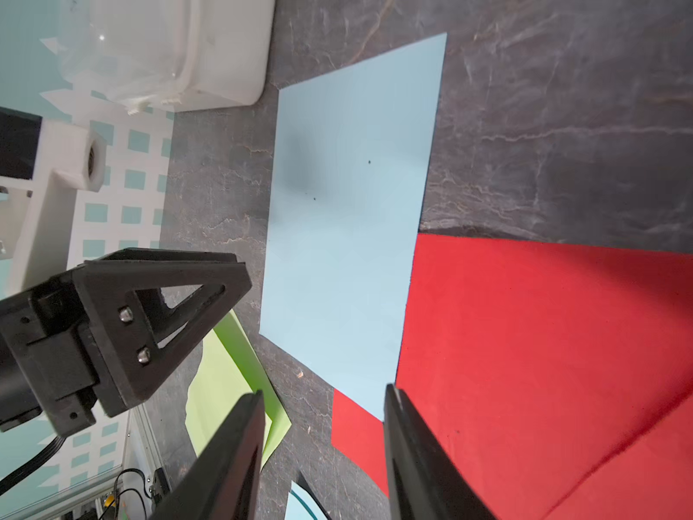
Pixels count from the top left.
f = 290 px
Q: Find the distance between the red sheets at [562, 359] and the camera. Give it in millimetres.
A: about 133 millimetres
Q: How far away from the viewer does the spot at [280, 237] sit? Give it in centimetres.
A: about 25.5 centimetres
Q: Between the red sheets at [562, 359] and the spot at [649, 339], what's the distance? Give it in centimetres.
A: about 2.7 centimetres
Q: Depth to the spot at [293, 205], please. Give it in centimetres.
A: about 24.3 centimetres
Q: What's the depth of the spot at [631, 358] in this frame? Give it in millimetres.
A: about 119 millimetres
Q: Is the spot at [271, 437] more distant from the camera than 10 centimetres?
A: yes
